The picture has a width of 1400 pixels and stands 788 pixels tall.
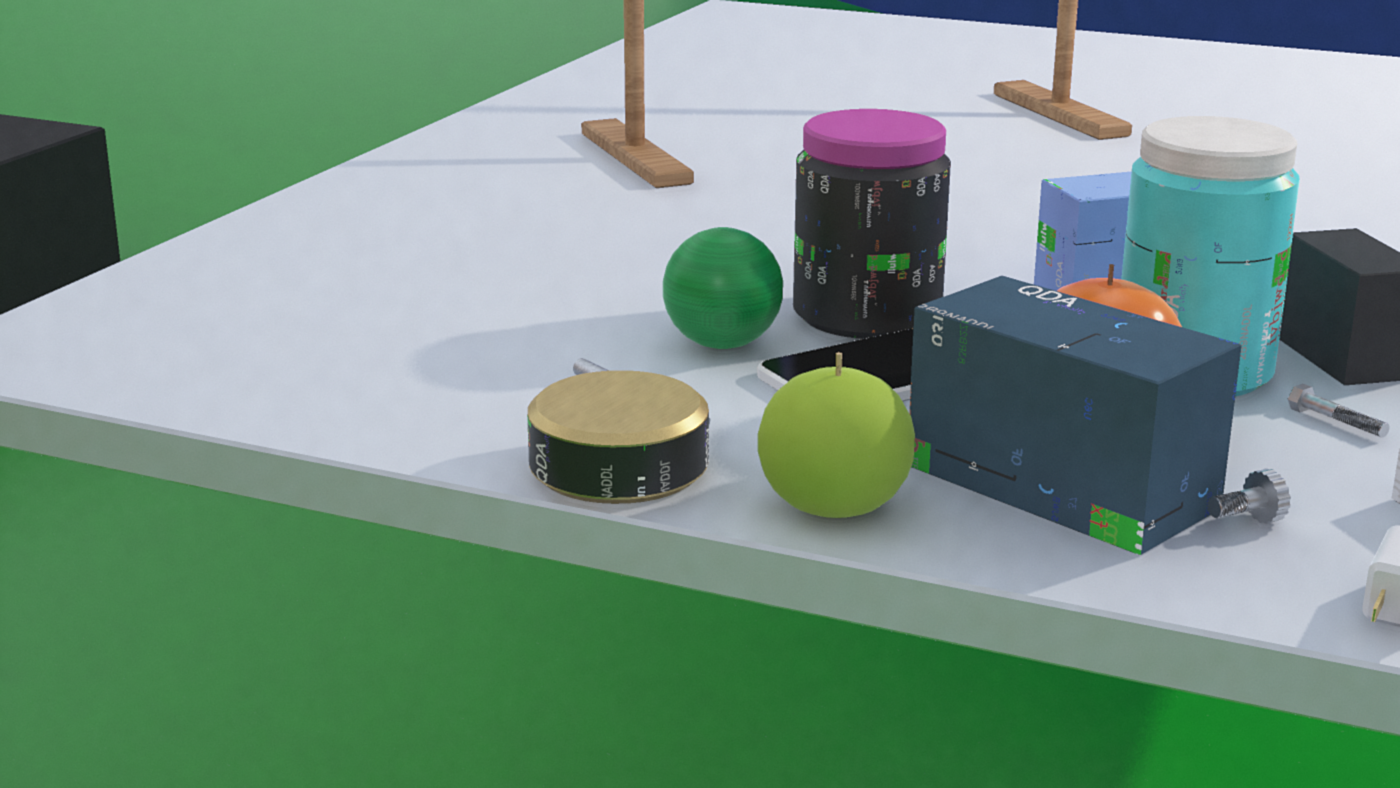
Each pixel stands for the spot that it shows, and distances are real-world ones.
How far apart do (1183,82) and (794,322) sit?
711 mm

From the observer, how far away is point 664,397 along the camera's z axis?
88.9cm

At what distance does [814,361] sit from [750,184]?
367 millimetres

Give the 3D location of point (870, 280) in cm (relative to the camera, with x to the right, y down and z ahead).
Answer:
(9.4, -6.2, 104.1)

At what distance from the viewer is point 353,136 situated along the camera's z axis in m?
3.848

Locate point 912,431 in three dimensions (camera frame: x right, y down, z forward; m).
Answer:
(0.094, 0.017, 0.838)

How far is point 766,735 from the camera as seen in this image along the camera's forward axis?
1.797 meters

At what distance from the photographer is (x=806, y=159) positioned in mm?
1048

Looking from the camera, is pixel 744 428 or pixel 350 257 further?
pixel 350 257

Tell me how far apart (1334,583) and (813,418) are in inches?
9.03

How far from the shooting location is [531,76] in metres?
4.354

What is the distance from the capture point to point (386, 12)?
16.551 feet

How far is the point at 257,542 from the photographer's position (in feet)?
7.107

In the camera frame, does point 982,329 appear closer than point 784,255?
Yes

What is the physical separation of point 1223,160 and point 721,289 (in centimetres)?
26.4

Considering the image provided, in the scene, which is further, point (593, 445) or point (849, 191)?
point (849, 191)

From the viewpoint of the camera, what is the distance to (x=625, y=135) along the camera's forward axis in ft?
4.591
